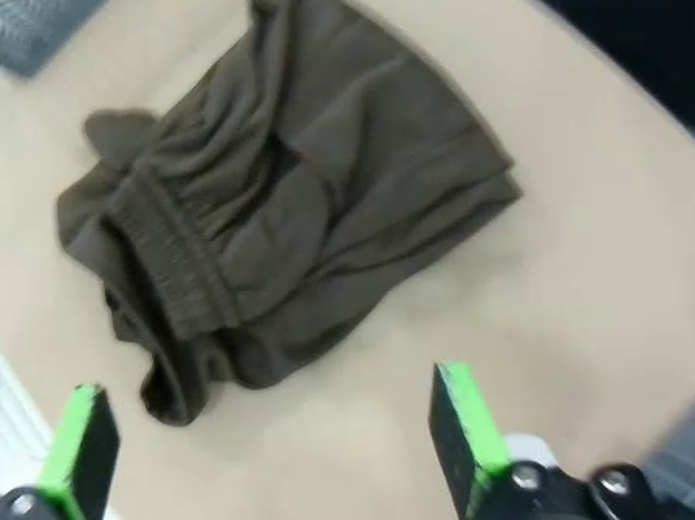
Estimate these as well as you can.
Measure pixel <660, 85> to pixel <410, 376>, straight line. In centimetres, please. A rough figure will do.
43 cm
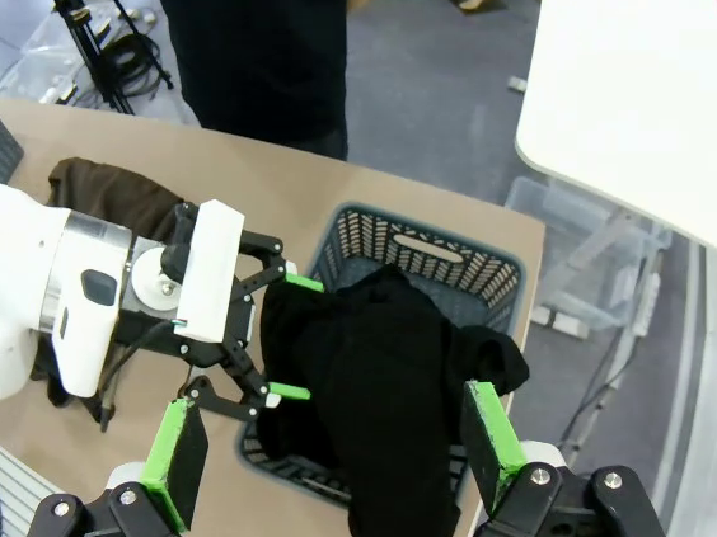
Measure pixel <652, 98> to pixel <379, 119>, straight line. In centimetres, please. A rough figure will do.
120 cm
